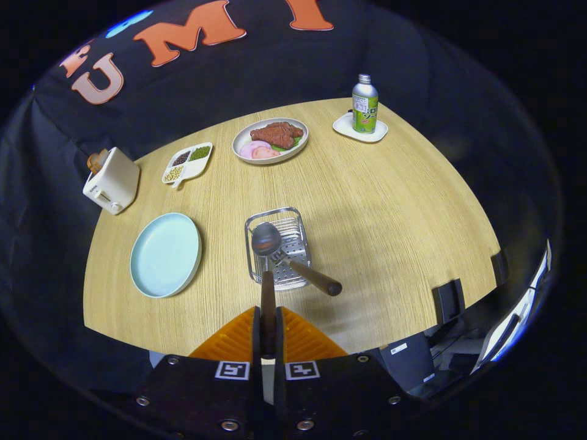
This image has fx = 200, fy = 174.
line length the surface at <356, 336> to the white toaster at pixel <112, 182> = 29.1 inches
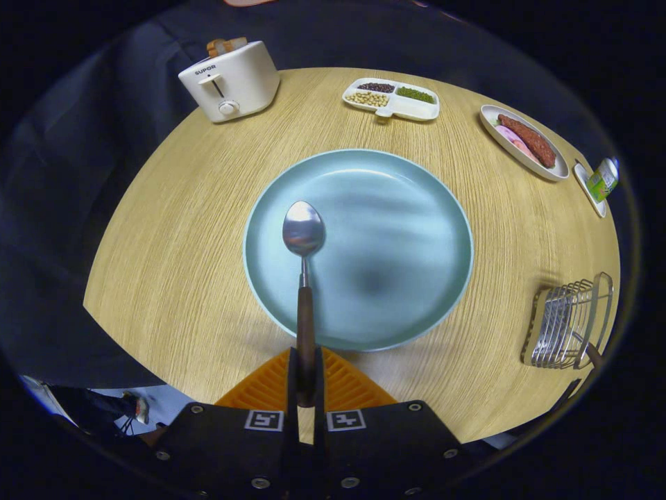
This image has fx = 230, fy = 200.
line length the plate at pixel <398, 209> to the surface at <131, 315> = 15.0 inches
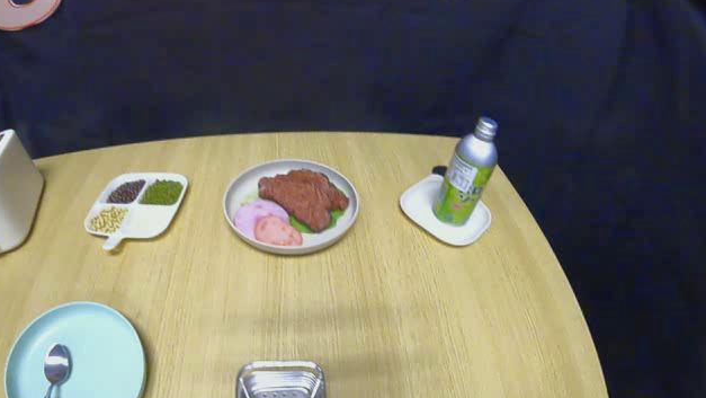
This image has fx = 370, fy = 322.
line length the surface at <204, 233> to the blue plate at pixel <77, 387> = 12.1 inches
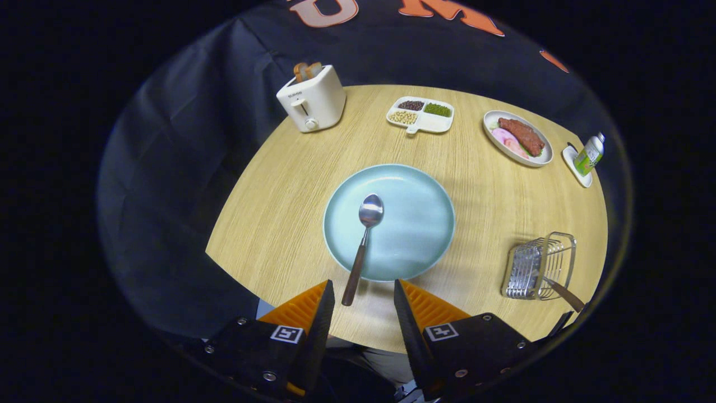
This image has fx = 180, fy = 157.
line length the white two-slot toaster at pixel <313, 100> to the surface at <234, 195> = 14.7 inches
